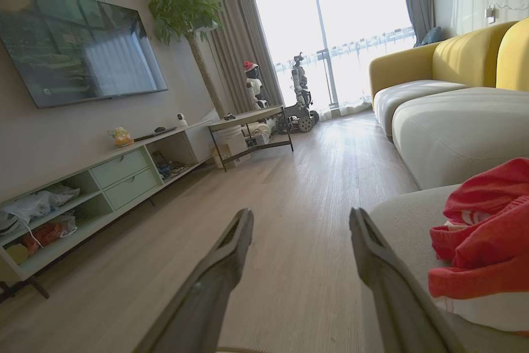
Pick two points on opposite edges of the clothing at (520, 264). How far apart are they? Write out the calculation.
Real size ≈ 16.4 cm
Opposite edges: (520, 158), (520, 333)
Size in pixels = 333 − 158 = 175 px
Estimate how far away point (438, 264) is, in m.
0.307
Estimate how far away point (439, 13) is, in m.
2.881
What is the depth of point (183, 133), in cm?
214.3
